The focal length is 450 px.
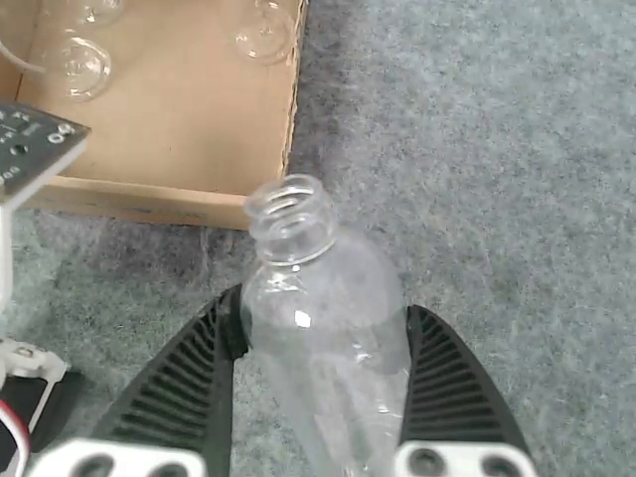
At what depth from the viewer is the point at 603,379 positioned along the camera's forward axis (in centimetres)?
22.8

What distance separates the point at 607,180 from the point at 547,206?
0.04 metres

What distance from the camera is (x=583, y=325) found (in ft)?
0.77

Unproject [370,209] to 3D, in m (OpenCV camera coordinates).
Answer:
(0.023, -0.017, 0.245)

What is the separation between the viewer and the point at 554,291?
238 millimetres

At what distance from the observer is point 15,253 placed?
0.762 ft

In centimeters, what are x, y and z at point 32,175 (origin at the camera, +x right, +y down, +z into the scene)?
(-9.2, -2.0, 13.9)

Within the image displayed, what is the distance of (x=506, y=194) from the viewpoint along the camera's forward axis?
0.25 meters

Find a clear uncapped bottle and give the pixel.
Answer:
(318, 298)

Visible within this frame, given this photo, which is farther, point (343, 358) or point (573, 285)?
point (573, 285)

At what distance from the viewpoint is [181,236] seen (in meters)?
0.24

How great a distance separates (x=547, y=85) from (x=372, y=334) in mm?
225

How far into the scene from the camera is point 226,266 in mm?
233

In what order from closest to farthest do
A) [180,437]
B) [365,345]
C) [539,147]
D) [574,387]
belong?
[180,437]
[365,345]
[574,387]
[539,147]

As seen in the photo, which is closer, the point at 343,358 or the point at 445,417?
the point at 445,417

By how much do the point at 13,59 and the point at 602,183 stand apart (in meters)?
0.33

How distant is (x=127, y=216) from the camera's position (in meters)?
0.23

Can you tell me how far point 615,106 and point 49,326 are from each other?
13.25 inches

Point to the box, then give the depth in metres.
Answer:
(150, 194), 0.182 metres
